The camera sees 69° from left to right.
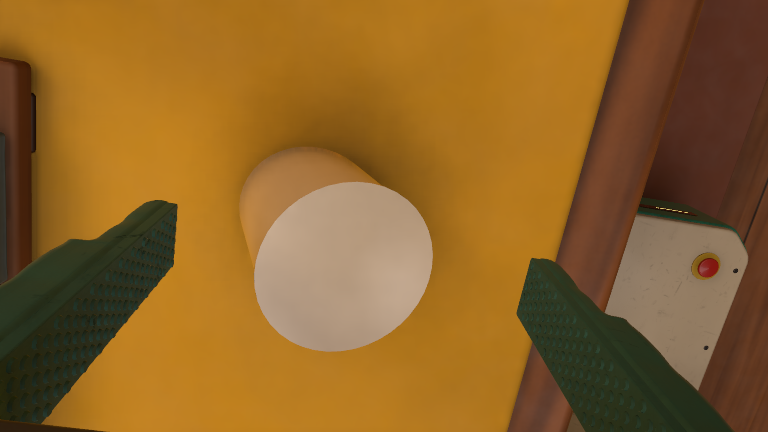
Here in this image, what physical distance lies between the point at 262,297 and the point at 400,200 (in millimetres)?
67

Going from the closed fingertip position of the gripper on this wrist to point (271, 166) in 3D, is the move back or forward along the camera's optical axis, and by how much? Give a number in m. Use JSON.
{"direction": "forward", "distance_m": 0.065}

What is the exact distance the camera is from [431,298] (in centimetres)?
31.5

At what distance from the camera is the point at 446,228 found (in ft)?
0.996

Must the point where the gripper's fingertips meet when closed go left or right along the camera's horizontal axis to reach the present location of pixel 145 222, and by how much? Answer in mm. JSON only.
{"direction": "left", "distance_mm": 63}

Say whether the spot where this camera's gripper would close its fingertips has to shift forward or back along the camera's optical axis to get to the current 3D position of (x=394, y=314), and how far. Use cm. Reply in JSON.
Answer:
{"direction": "forward", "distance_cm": 3.9}

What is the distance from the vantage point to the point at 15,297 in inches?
4.67

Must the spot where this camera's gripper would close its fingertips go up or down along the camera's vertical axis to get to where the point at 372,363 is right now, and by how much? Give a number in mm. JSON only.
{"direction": "down", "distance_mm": 69}

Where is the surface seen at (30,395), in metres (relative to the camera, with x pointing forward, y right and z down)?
(0.111, -0.070, 0.035)

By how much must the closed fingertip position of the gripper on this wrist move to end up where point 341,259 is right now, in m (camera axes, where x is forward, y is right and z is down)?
(0.021, -0.006, 0.001)

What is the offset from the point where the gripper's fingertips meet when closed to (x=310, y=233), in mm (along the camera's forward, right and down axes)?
(13, -18, -10)

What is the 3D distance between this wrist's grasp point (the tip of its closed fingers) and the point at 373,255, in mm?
26

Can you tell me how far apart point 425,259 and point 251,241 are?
7.6 cm

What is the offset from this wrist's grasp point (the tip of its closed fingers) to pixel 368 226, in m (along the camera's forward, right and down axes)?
(0.020, 0.005, -0.012)

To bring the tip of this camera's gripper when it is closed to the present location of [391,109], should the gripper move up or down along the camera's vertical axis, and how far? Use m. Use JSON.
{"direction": "up", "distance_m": 0.070}

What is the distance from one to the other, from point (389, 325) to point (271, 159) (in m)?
0.102

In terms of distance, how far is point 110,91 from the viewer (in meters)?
0.275

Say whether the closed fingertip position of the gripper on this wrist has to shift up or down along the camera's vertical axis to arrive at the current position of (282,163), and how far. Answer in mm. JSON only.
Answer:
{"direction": "up", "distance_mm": 42}

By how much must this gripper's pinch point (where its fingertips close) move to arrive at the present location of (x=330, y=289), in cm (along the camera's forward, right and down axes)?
(2.4, -1.1, 1.4)

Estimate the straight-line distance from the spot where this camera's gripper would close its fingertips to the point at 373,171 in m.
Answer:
0.094
